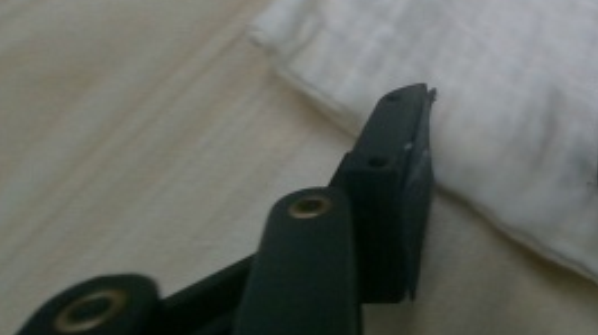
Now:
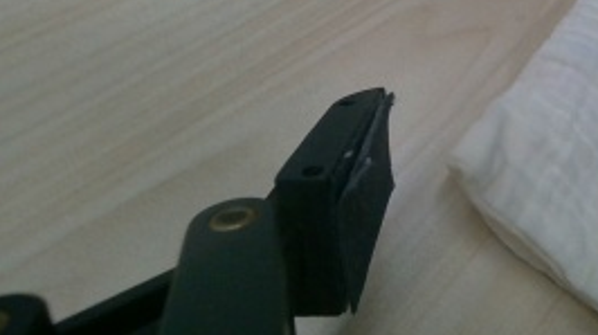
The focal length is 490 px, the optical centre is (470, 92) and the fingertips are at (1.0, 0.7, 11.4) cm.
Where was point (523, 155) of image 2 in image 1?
[345, 17]
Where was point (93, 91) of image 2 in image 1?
out of view
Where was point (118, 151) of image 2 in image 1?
out of view
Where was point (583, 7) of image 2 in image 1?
out of view
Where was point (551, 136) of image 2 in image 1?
out of view
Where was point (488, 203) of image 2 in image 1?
[297, 75]
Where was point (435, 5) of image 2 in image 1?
out of view
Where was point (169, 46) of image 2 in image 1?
out of view
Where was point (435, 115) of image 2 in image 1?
out of view
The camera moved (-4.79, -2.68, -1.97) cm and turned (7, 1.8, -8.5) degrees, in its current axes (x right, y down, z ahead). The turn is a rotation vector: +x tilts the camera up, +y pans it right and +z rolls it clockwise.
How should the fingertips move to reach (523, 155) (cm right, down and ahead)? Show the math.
Match in image 1: (345, 17)
Lens distortion: small
Without the rotation = (345, 17) rotated by (-7, -1.8, 8.5) degrees = (338, 58)
Shift in x = 338 − 523 = -185 px
Pixels from centre = 338 − 470 = -132 px
Depth = (focal length × move right − pixels from centre × move ahead) / shift = (490 × (-4.79) − (-132) × (-1.97)) / (-185) = (-2347.1 − 260.04) / (-185) = -2607.14 / (-185) = 14.1 cm
Right of the camera = (x − centre x) × depth / focal length = (523 − 470) × 14.1 / 490 = 1.5 cm
Down from the camera = (y − centre y) × depth / focal length = (155 − 92) × 14.1 / 490 = 1.8 cm
From the fingertips = (right, down, depth) − fingertips = (1.5, 1.8, 14.1) − (1.0, 0.7, 11.4) = (0.5, 1.1, 2.7) cm
Between the fingers? no
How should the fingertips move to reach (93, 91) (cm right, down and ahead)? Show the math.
Match in image 1: out of view, so can't triangulate
Estimated depth ≈ 13.6 cm
Right of the camera = (x − centre x) × depth / focal length = (93 − 470) × 13.6 / 490 = -10.5 cm
Down from the camera = (y − centre y) × depth / focal length = (91 − 92) × 13.6 / 490 = 0.0 cm
From the fingertips = (right, down, depth) − fingertips = (-10.5, 0.0, 13.6) − (1.0, 0.7, 11.4) = (-11.5, -0.7, 2.2) cm
Between the fingers? no
